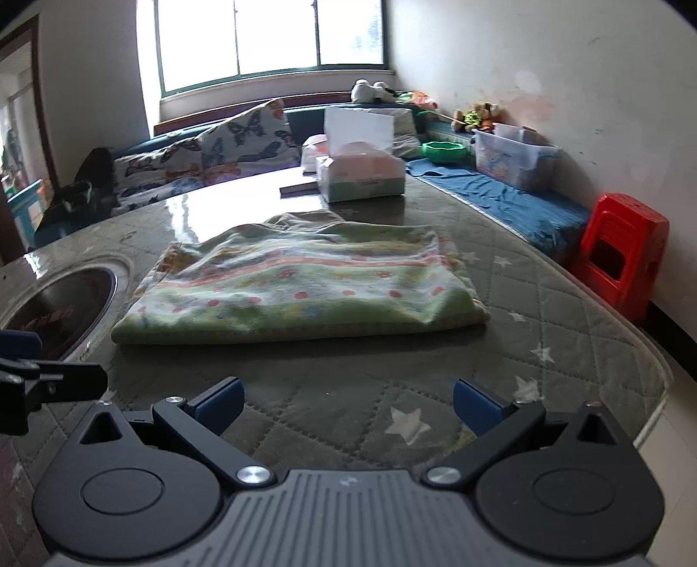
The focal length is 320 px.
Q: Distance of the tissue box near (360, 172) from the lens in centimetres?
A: The depth is 43.1 cm.
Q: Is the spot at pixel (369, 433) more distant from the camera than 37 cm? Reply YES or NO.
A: NO
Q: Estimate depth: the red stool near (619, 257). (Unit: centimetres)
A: Its depth is about 91.7 cm.
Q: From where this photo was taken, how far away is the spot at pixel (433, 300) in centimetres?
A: Roughly 23.7 cm from the viewpoint.
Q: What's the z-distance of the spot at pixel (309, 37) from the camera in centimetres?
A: 213.1 cm.
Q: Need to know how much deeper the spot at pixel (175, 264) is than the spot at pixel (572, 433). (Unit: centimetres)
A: The spot at pixel (175, 264) is 23.9 cm farther back.
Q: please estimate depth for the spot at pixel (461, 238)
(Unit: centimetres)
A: That's 35.3 cm.
